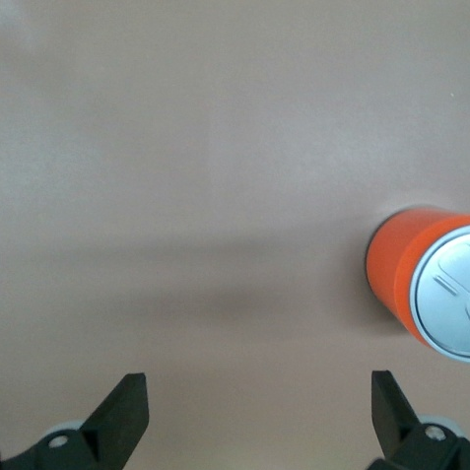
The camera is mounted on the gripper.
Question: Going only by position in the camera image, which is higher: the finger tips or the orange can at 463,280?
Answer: The orange can at 463,280 is higher in the camera image.

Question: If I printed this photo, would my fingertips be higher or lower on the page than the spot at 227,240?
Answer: The fingertips are lower in the photo.

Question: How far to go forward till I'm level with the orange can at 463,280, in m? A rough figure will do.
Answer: The fingertips would come level with the orange can at 463,280 after a forward move of 0.27 meters.

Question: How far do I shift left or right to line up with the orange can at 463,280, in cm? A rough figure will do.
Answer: The side-to-side move that centers the gripper on the orange can at 463,280 is 22 centimeters right.

